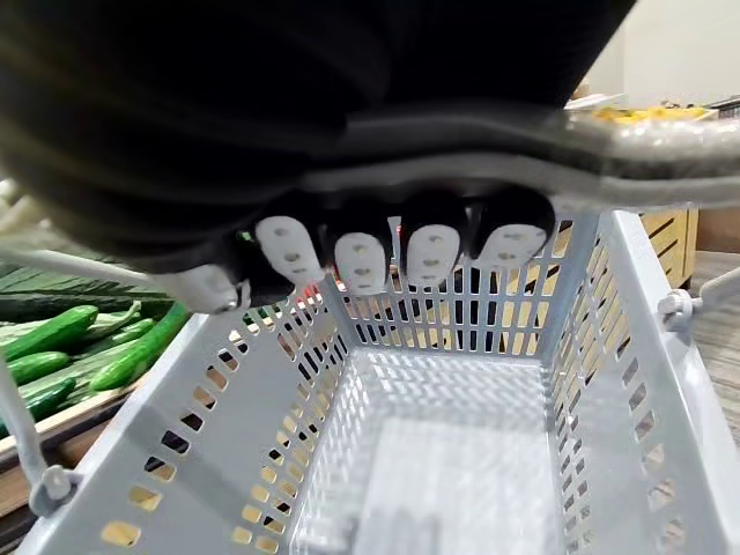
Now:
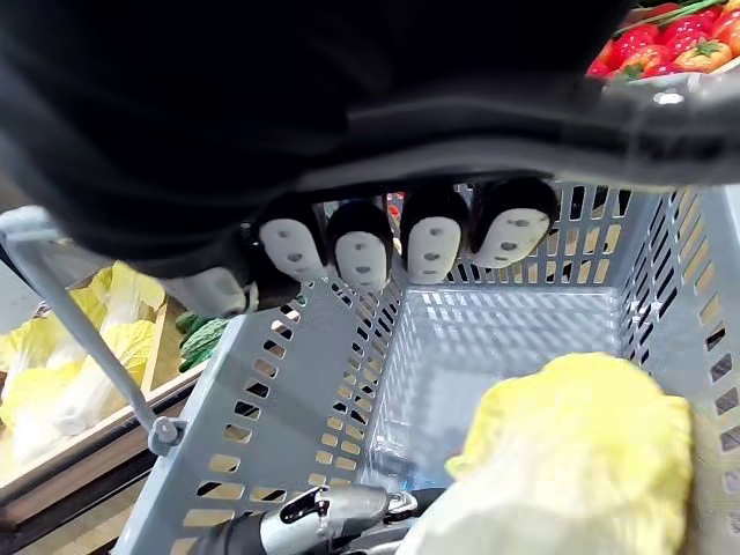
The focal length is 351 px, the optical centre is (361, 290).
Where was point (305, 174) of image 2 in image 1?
on the gripper
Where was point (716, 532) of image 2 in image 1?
out of view
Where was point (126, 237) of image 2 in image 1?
on the gripper
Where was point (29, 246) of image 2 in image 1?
out of view
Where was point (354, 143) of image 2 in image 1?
on the gripper
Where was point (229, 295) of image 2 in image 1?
on the gripper
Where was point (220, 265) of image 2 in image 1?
on the gripper
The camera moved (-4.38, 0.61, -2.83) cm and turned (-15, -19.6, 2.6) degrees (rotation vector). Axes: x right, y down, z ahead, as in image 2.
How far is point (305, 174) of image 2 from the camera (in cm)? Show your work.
Same point in image 1: it moves with the camera, so can't triangulate
Depth by eye ≈ 6.2 cm
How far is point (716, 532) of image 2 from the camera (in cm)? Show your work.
Same point in image 1: out of view, so can't triangulate
Depth by eye ≈ 12.3 cm
